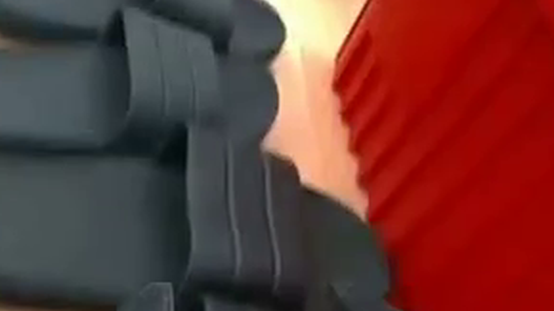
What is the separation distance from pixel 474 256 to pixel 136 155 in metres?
0.190

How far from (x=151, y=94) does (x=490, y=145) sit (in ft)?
0.603

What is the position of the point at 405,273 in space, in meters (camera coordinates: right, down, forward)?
(0.077, 0.072, 0.386)

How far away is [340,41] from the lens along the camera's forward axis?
22.15 inches

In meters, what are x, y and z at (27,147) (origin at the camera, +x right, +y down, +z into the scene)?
(-0.143, -0.005, 0.341)

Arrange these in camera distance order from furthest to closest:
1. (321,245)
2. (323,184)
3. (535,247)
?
(323,184) > (321,245) > (535,247)

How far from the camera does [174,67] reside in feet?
1.248

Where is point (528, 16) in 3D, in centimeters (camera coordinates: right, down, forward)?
(11.5, -6.4, 31.4)

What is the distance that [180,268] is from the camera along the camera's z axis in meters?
0.300

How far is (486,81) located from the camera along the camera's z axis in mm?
340

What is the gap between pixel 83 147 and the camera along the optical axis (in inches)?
13.66

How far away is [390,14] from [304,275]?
8.56 inches

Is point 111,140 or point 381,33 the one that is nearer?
point 111,140

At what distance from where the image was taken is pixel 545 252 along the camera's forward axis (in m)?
0.285

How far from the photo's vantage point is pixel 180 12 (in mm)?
423

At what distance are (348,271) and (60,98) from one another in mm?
199

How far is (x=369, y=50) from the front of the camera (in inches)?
18.63

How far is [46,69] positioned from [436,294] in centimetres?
27.0

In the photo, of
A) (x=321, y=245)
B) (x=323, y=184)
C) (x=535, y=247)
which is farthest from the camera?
(x=323, y=184)

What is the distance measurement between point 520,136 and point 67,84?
10.02 inches

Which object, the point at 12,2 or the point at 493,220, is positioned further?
the point at 12,2

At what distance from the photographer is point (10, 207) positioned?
0.302 meters

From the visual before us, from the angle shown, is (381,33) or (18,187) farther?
(381,33)
